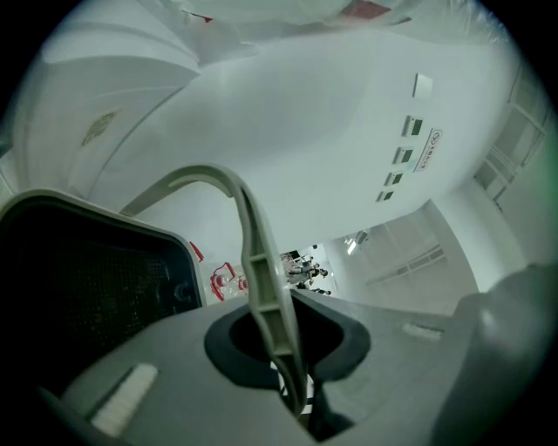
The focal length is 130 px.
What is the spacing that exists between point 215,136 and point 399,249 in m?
4.212

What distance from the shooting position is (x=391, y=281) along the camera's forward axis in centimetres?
315.8

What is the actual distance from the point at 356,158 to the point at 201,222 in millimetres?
645

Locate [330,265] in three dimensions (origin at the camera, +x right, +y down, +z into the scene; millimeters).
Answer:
(1953, 1608, 4857)

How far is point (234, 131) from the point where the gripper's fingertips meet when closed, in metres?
0.340

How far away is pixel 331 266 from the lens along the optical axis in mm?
4824

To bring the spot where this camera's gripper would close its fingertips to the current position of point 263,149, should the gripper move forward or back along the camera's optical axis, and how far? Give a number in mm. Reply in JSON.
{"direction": "forward", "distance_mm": 213}

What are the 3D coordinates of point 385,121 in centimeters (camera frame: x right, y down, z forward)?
(32.1, -31.6, 27.5)

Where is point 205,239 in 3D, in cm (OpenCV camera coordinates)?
(-38.7, 7.5, 61.6)

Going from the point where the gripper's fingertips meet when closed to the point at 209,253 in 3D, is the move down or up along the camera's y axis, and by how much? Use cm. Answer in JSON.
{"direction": "down", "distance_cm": 13.3}

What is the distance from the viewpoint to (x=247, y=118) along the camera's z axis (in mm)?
250

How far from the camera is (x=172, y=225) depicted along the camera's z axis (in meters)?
0.481

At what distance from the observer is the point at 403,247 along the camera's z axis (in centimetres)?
262.3

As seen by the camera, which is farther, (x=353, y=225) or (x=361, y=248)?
(x=361, y=248)

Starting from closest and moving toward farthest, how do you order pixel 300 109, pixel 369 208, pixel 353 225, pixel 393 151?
pixel 300 109 → pixel 393 151 → pixel 369 208 → pixel 353 225

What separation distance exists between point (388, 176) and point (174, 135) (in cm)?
77.4

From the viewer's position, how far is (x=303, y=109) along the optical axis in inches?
9.87

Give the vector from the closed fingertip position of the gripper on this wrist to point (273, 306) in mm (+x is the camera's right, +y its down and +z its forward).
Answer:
(-13, 0, -33)

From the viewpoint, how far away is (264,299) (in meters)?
0.083

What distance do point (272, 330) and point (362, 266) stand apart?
217.92 inches

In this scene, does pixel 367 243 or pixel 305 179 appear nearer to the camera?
pixel 305 179

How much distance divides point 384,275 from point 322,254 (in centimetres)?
237.3

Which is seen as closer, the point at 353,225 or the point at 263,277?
the point at 263,277

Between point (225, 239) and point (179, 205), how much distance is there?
0.302m

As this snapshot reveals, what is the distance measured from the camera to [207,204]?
17.25 inches

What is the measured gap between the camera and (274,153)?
1.110 ft

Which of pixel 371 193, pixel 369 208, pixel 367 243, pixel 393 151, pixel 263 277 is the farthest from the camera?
pixel 367 243
